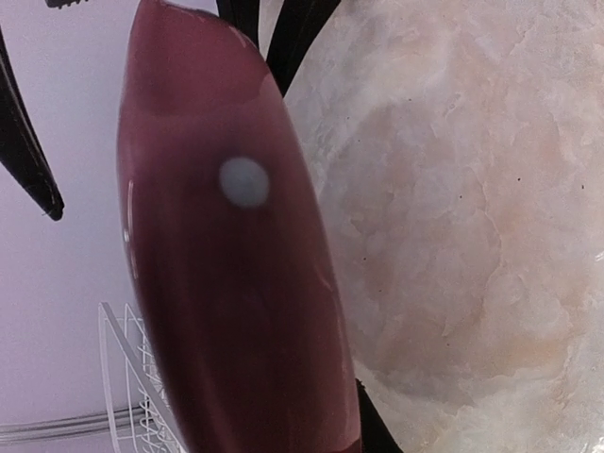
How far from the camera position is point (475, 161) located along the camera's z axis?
0.18 meters

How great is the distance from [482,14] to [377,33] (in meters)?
0.09

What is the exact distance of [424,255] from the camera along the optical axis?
0.20 m

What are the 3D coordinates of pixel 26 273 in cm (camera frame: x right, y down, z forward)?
(-42.9, 7.2, 39.1)

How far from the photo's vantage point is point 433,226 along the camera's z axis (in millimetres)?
197

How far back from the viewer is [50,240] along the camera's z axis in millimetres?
408

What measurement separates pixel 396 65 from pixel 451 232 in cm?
12.5

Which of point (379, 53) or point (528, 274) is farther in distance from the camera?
point (379, 53)

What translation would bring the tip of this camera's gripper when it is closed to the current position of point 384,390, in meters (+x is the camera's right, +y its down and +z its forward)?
(0.057, 0.065, 0.120)

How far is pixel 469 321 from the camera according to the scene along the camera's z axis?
0.576ft

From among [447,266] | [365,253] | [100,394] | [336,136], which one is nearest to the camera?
[447,266]

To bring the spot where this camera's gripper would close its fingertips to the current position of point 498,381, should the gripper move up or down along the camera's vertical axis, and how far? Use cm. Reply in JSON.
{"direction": "down", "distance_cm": 4.0}

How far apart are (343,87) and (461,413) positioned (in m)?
0.25

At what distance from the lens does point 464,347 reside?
17.6 centimetres

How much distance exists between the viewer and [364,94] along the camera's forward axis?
236 mm

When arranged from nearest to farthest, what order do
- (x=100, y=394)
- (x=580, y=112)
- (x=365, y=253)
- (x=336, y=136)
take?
(x=580, y=112) < (x=365, y=253) < (x=336, y=136) < (x=100, y=394)

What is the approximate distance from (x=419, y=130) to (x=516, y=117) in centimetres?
6.6

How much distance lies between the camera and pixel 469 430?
16.6 centimetres

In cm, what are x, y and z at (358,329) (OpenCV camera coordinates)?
(4.0, 7.5, 23.4)

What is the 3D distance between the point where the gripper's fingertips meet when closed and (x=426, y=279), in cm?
13.0

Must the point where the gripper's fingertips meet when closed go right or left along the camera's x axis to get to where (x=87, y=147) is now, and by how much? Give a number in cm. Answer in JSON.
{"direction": "left", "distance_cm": 31.6}

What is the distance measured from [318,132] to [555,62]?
18.8 centimetres

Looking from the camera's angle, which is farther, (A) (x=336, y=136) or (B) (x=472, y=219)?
(A) (x=336, y=136)

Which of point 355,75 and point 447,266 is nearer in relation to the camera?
point 447,266

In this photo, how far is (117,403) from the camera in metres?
0.59

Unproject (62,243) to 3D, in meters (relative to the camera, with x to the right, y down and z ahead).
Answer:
(-0.372, 0.025, 0.424)
